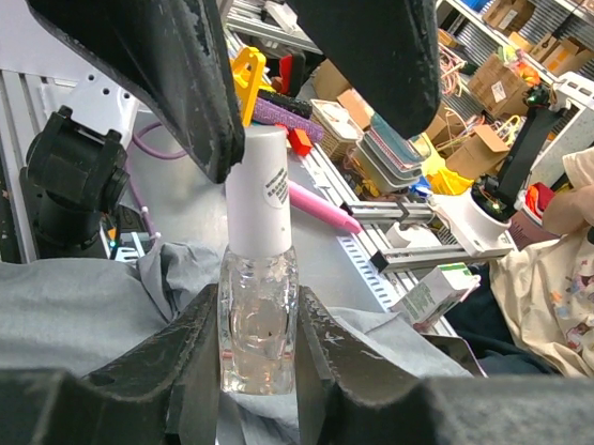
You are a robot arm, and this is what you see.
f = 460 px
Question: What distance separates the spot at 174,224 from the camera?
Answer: 598 mm.

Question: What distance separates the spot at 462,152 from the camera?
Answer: 3281 mm.

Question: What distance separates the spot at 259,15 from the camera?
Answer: 1360 mm.

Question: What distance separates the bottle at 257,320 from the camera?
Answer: 116 mm.

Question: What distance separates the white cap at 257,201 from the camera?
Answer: 109 mm.

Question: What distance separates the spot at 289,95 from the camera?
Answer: 1025 mm.

